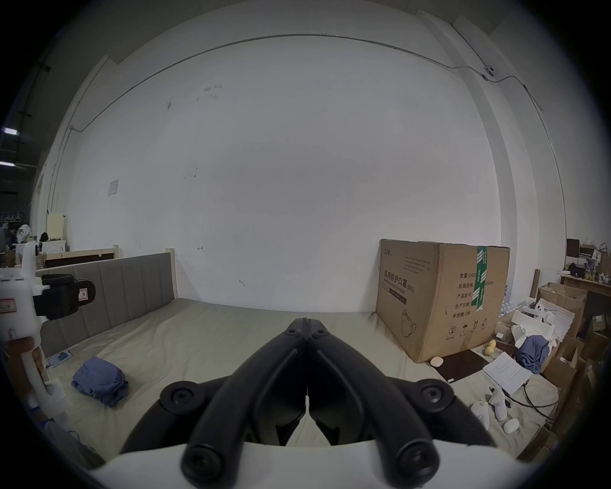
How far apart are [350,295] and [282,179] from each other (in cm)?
90.2

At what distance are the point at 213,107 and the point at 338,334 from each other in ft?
6.291

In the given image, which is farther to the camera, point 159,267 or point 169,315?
point 159,267

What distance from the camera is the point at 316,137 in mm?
1120

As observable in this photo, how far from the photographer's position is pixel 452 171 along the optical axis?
3.524 feet

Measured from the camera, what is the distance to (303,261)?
1161 millimetres

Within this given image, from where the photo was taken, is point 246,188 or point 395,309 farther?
point 246,188

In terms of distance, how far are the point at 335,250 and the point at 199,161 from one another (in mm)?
1220

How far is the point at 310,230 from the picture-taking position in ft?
3.780

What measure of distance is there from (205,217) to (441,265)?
1390mm

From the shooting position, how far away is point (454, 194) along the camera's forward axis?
1.084 meters

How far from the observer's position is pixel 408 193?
1111mm

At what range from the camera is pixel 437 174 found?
1.086 meters

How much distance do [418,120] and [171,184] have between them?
6.880 ft

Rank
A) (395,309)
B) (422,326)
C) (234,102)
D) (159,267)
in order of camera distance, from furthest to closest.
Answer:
(234,102) > (159,267) > (395,309) > (422,326)

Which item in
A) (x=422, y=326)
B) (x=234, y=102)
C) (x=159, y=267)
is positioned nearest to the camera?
(x=422, y=326)

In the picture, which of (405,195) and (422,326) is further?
(405,195)

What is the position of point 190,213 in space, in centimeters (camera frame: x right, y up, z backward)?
(-85.9, 23.8, -116.9)

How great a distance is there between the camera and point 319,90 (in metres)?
1.099

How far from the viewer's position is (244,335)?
0.793 m

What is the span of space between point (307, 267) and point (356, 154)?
2.758 feet

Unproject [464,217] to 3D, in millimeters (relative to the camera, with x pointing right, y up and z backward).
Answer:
(1292, 219, -1087)

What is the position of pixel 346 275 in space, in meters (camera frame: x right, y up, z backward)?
(0.270, -0.199, -1.158)
